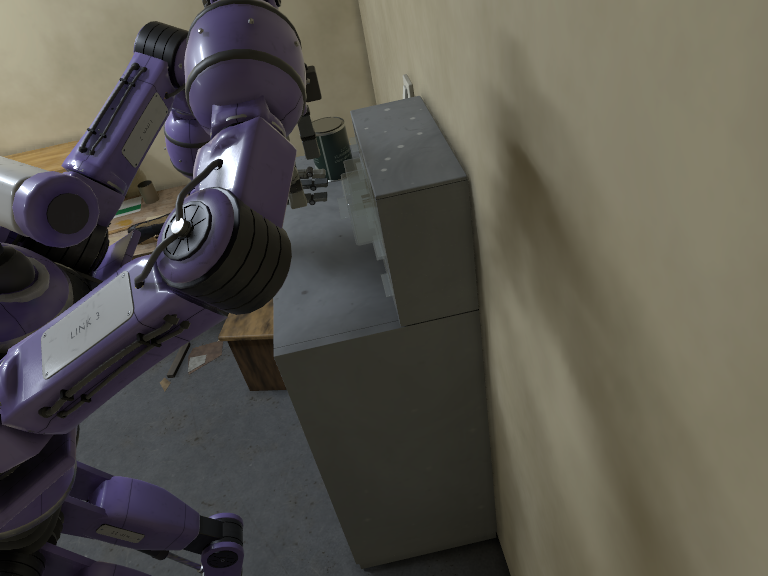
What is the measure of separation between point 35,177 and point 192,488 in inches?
65.77

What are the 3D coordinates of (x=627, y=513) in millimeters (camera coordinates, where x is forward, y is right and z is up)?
(590, 245, -227)

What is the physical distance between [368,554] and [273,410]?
0.76 metres

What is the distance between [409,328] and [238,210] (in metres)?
0.71

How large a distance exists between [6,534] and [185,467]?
1.26m

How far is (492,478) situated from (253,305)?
117.9 centimetres

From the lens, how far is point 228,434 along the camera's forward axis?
219.7 centimetres

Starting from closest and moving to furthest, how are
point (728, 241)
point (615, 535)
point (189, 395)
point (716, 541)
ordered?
point (728, 241), point (716, 541), point (615, 535), point (189, 395)

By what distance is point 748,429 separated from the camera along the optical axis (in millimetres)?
350

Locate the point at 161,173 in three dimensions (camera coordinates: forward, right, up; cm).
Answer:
(268.8, -102.2, 52.6)

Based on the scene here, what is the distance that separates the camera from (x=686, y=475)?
0.44 meters

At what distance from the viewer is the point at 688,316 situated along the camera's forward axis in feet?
1.28

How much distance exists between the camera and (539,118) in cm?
58.7

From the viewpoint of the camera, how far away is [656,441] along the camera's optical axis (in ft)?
1.58

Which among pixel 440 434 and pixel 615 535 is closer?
pixel 615 535

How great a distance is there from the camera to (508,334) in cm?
95.9

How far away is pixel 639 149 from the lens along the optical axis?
0.40 metres

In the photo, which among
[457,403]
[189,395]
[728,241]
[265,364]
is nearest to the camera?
[728,241]

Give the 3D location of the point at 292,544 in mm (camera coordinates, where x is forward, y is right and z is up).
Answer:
(1813, -283, -795)

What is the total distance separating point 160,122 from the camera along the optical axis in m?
1.00

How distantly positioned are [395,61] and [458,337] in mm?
851

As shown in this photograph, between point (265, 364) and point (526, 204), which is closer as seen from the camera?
point (526, 204)

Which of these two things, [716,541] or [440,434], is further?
[440,434]
